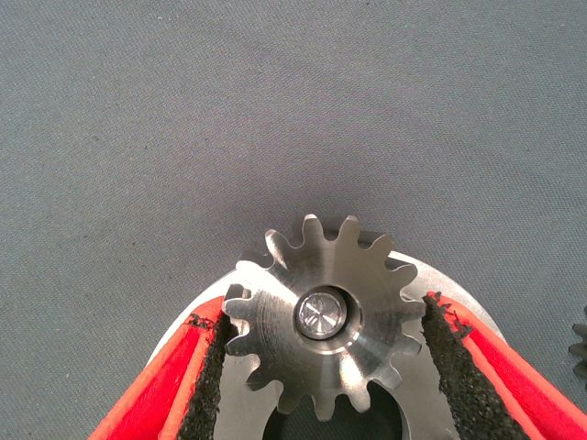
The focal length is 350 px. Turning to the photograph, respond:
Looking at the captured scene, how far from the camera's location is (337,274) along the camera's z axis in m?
0.083

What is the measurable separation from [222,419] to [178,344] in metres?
0.055

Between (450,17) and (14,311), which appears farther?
(450,17)

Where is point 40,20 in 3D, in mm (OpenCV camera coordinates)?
(-90, -67, 121)

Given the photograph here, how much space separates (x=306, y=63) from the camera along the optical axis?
13.4 centimetres

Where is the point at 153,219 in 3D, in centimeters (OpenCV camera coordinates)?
(-5.2, 0.2, 12.5)

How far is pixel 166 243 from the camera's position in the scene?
0.411ft

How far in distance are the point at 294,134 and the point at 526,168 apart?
98mm

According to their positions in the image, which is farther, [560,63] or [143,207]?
[560,63]

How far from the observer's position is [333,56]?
135 millimetres

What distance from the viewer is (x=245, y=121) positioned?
13.0 cm

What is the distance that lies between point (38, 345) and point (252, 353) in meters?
0.089

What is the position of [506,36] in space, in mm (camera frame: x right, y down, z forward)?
(86, -74, 145)

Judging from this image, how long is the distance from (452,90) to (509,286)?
84mm

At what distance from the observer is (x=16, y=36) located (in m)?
0.119

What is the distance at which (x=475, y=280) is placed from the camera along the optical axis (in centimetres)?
14.2

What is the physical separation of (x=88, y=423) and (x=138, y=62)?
0.128m

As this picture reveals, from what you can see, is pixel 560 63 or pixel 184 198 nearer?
pixel 184 198

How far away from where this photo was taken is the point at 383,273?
0.084 m

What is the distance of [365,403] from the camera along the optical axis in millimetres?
84

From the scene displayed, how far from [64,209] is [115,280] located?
0.030 m
